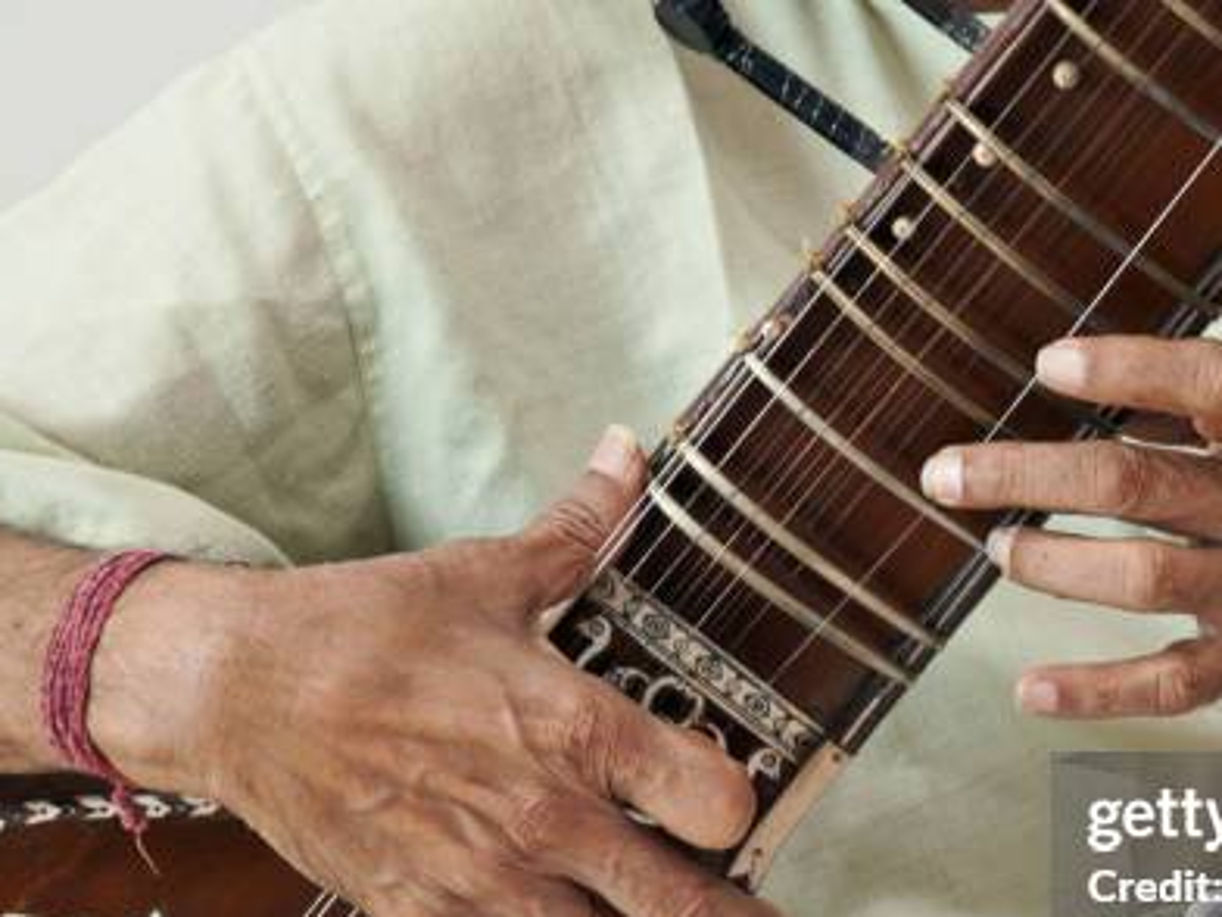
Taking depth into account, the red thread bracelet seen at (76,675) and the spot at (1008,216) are 10 inches apart.
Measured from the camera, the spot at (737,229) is 41 inches away.
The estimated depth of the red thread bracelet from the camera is 36 inches.
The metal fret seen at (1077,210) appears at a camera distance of 34 inches.
